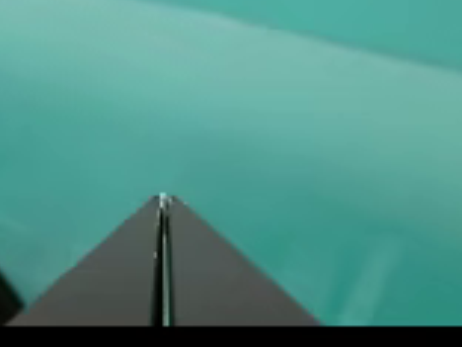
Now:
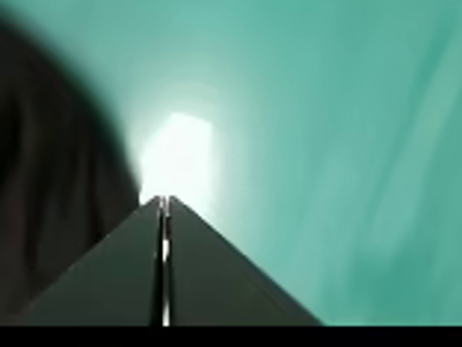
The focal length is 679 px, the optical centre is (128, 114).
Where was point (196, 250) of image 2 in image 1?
on the gripper
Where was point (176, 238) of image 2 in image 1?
on the gripper
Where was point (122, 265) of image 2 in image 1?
on the gripper
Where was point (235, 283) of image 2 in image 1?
on the gripper
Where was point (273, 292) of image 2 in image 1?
on the gripper
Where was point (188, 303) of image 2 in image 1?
on the gripper
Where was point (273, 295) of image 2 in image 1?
on the gripper
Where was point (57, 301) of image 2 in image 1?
on the gripper
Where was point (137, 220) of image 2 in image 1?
on the gripper
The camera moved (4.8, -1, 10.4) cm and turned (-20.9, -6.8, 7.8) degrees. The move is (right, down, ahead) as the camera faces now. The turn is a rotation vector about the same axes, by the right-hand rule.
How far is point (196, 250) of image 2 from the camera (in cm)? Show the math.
In image 1: it moves with the camera, so can't triangulate
Depth ≈ 13.0 cm
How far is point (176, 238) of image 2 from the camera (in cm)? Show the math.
In image 1: it moves with the camera, so can't triangulate
Depth ≈ 13.8 cm
